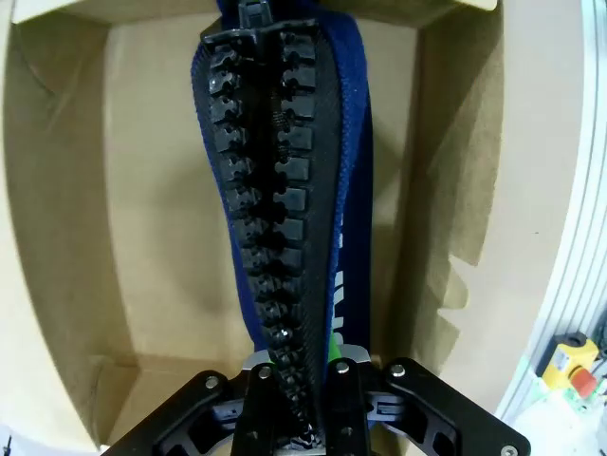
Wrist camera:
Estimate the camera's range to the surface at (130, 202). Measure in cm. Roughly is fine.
19 cm.
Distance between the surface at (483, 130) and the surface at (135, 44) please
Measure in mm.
183 mm.
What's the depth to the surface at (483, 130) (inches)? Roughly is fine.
4 in.
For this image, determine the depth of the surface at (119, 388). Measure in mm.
191 mm.
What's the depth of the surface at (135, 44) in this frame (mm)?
159 mm.
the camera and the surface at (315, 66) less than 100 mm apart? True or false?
True.
